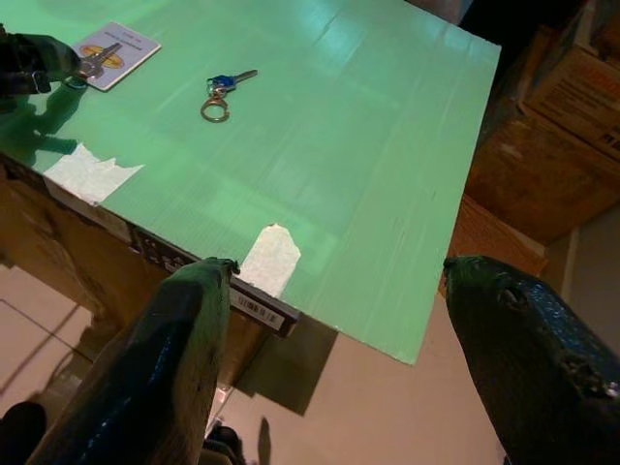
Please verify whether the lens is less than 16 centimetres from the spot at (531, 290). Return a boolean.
true
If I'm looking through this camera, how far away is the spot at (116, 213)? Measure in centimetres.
26.5 centimetres
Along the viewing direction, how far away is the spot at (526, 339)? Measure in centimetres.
6.7 centimetres
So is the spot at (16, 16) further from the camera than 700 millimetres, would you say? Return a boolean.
false
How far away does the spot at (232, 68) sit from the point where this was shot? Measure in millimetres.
370 millimetres
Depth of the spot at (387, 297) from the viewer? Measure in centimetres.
27.5 centimetres
